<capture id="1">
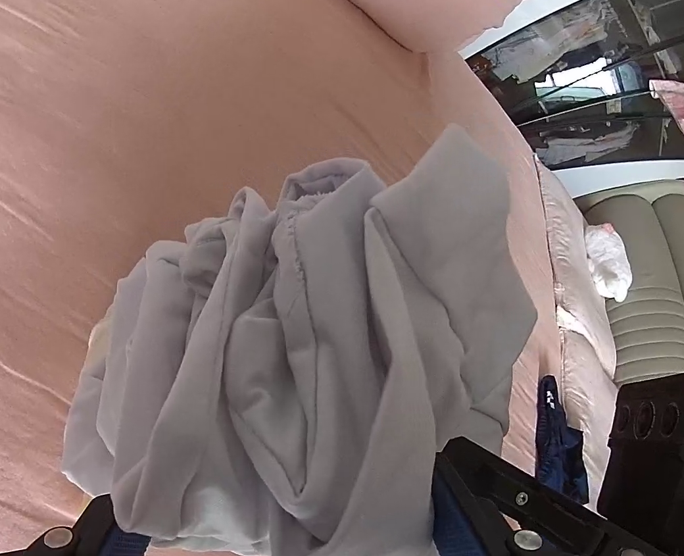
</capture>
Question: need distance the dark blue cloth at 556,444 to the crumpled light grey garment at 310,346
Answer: Approx. 676 mm

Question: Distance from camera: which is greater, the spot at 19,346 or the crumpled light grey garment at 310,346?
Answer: The spot at 19,346

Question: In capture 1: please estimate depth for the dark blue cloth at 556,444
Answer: Approx. 588 mm

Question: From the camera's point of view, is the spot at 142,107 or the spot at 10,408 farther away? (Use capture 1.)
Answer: The spot at 142,107

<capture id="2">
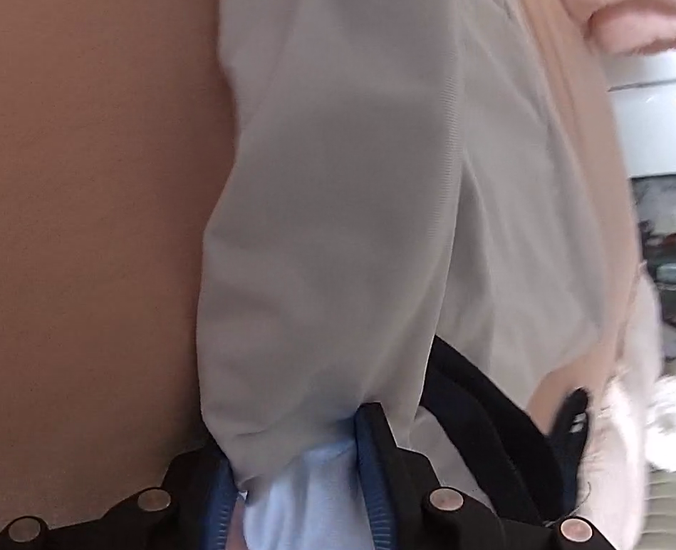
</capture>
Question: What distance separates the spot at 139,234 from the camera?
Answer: Approx. 101 mm

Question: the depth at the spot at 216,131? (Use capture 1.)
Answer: Approx. 302 mm

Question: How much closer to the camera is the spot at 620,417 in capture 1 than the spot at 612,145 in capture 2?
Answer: 574 mm

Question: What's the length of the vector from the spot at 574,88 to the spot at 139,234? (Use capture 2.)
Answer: Approx. 605 mm

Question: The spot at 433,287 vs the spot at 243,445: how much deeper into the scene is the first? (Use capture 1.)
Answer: Approx. 28 mm

